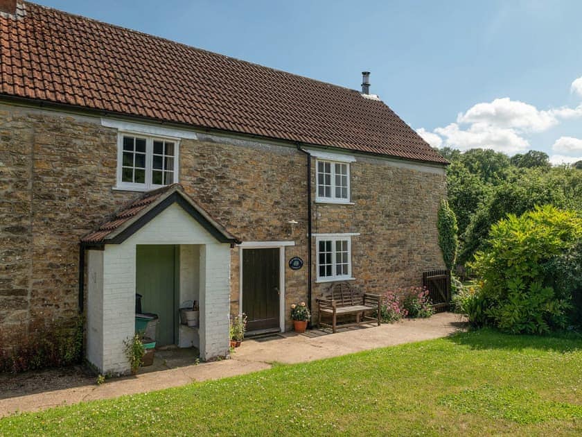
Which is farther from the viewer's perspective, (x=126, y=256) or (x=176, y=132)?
(x=176, y=132)

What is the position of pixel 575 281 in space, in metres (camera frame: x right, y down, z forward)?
(7.50, 1.65, 11.04)

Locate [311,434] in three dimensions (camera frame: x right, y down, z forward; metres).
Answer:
(0.27, 2.84, 5.51)

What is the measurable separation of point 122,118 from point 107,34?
156 inches

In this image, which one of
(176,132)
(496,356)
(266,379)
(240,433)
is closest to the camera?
(240,433)

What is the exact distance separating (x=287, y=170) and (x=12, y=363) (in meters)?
8.32

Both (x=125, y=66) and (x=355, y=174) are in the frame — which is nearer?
(x=125, y=66)

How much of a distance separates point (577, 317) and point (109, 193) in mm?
12787

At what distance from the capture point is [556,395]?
6883mm

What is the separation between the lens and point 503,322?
11.7 metres

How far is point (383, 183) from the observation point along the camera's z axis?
1538 centimetres

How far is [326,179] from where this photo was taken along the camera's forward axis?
14.0m

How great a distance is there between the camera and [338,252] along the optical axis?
14109 mm

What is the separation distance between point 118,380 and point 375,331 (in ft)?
24.5

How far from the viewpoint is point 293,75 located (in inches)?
677

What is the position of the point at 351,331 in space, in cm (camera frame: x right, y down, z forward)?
(183, 342, 1263)

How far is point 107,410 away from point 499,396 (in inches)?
241

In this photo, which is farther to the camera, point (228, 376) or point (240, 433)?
point (228, 376)

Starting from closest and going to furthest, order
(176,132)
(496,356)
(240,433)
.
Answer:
(240,433) < (496,356) < (176,132)

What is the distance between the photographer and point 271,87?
1530cm

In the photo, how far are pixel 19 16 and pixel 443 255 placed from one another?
16.3 m

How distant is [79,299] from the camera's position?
927 centimetres

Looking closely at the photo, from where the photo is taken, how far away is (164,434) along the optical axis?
18.0ft
